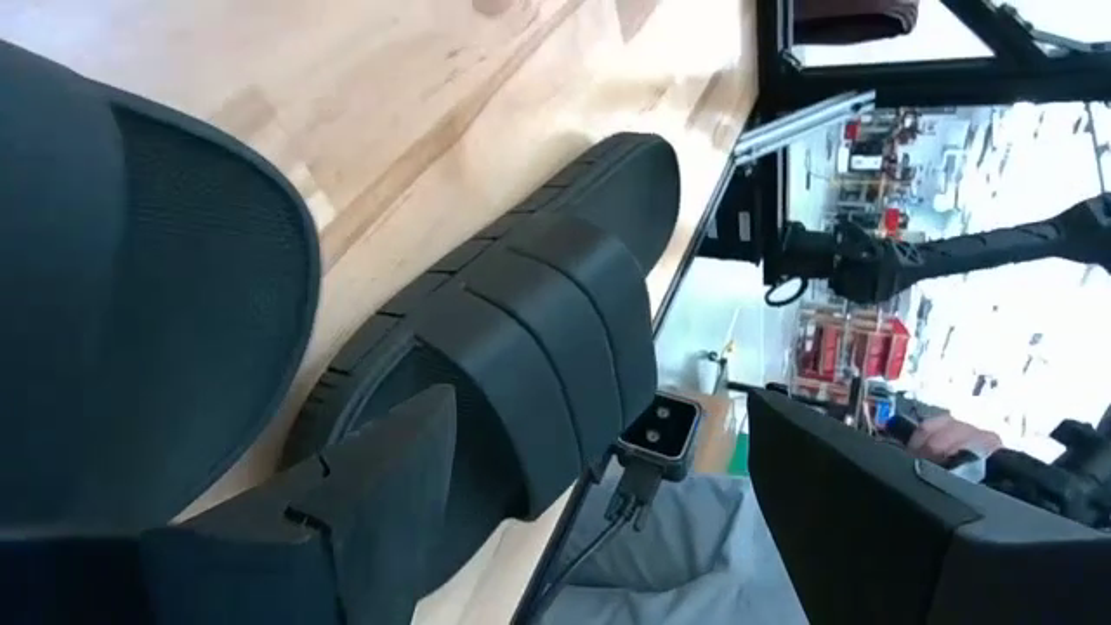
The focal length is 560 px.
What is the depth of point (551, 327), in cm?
18.0
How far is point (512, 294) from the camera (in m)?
0.179
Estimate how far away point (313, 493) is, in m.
0.065
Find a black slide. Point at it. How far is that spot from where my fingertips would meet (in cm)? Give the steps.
Where the fingertips would meet: at (611, 416), depth ≈ 11.0 cm
Black slide: at (518, 327), depth ≈ 17.4 cm
Ahead = object depth − fingertip depth = 17.4 − 11.0 = 6.4 cm
Right of the fingertips ≈ -2.3 cm
Down from the fingertips ≈ -1.6 cm
Distance = √(ahead² + right² + down²) = √(6.4² + (-2.3)² + (-1.6)²) = 7.0 cm
